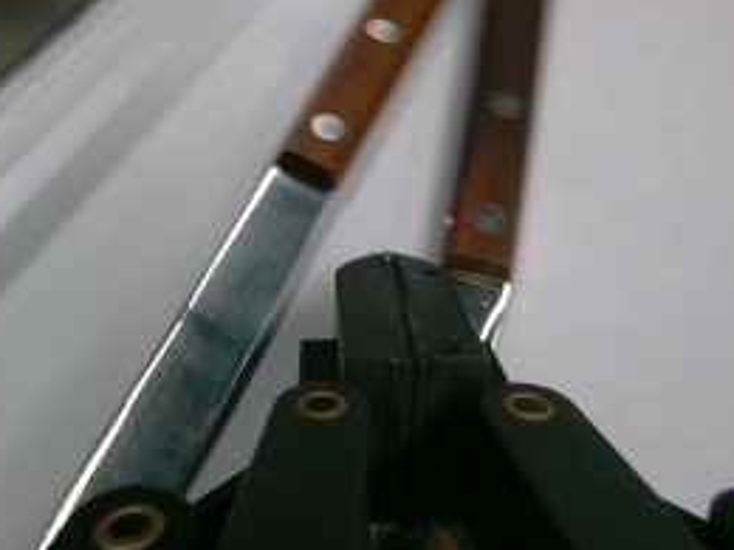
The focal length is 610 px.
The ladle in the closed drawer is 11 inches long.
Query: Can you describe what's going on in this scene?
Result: A closed black gripper with brass-coloured rings at its joints reaches in from the bottom of the view. Beyond it, a pair of metal utensils with brown riveted handles rest on a plain whitish surface. The one on the left shows a long, flat, shiny blade, while the other is mostly hidden behind the gripper.
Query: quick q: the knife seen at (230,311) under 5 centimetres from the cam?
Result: No
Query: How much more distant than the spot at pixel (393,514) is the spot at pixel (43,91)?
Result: The spot at pixel (43,91) is 4.8 centimetres farther back.
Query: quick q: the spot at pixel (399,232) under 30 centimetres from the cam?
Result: Yes
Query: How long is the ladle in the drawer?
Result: The ladle in the drawer is 11 inches long.
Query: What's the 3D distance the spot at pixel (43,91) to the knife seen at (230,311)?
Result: It comes to 6.6 centimetres.
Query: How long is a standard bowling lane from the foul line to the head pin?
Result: A standard bowling lane is 60 feet from the foul line to the head pin.
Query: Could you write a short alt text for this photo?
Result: A black gripper in front of two wooden-handled metal utensils lying on a pale surface.
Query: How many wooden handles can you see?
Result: There are two wooden handles.
